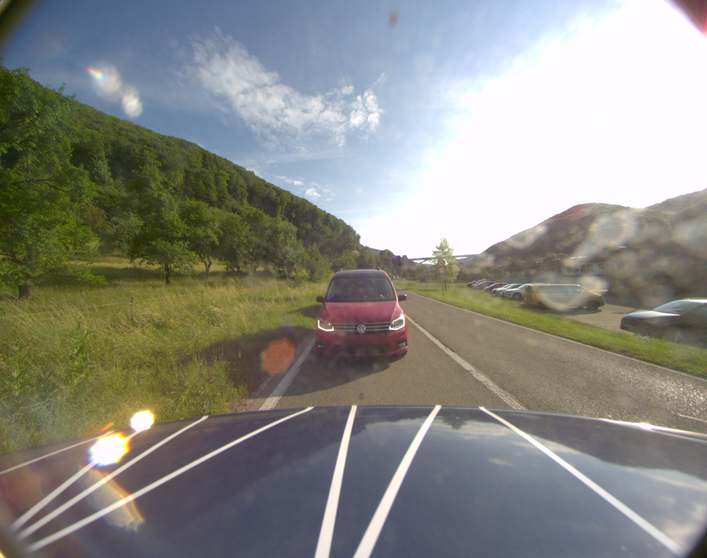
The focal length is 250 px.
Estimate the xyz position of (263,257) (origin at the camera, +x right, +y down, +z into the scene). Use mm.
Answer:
(-10727, -2805, 29050)

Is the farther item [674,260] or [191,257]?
[674,260]

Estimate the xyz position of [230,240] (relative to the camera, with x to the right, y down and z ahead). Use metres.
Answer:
(-12.00, -4.01, 23.94)

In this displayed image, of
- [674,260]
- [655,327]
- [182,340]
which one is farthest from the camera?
[674,260]

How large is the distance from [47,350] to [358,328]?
652cm

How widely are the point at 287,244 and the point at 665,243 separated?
37.5 meters

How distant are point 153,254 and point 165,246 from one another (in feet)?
3.21

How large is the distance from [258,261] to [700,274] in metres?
38.2

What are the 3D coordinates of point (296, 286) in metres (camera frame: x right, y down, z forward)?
(-5.97, 0.47, 25.19)

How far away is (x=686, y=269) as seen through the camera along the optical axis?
65.0 feet

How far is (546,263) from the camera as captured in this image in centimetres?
5216

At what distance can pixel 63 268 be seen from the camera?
1149 centimetres

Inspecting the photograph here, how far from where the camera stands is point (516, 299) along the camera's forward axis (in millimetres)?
27130

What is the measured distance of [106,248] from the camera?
30.7m

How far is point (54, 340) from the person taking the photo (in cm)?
513

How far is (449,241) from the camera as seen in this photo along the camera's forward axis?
36.6 metres

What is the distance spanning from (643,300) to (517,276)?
48.3m

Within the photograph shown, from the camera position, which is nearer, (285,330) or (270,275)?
(285,330)

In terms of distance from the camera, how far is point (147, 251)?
18.5m

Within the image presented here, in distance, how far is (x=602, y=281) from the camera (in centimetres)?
3836

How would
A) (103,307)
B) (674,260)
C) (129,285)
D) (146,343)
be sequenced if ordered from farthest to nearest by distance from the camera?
(674,260) > (129,285) > (103,307) > (146,343)

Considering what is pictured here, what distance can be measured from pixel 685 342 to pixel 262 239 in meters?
29.6

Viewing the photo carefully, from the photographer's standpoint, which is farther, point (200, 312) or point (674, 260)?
point (674, 260)
